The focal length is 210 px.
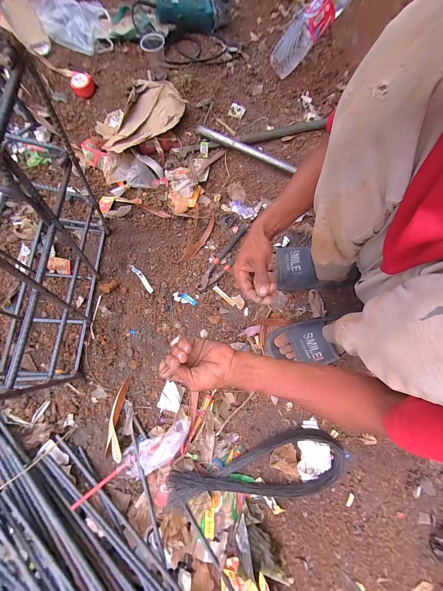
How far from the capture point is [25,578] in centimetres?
38.7

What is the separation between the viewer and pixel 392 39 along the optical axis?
157 mm

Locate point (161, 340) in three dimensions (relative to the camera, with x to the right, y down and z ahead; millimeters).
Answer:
(-150, 114, 522)

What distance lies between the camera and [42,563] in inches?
15.61

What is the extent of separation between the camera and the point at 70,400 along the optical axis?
481 mm

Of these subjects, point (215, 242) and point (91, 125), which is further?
point (91, 125)

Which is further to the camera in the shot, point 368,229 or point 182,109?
point 182,109

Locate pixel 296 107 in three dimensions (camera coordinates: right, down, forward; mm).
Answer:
(258, -652, 720)

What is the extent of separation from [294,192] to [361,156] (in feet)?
0.55

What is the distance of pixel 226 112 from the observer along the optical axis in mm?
695

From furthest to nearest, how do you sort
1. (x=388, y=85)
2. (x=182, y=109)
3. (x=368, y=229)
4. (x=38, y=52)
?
(x=38, y=52), (x=182, y=109), (x=368, y=229), (x=388, y=85)

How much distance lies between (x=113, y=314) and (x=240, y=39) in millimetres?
1117

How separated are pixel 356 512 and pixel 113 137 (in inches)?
46.92

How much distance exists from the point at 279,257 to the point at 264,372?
12.52 inches

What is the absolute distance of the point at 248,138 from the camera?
0.66 meters

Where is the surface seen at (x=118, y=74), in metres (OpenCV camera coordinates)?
(-0.350, -0.750, 0.707)

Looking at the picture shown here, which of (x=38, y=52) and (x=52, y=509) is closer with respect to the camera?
(x=52, y=509)

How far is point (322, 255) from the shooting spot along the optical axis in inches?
16.65

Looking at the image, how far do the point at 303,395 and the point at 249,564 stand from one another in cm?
36.3

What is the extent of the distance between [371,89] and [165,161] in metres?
0.60

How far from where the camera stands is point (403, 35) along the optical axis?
0.498 feet

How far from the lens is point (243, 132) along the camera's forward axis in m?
0.69

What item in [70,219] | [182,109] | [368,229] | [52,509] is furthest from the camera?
[182,109]
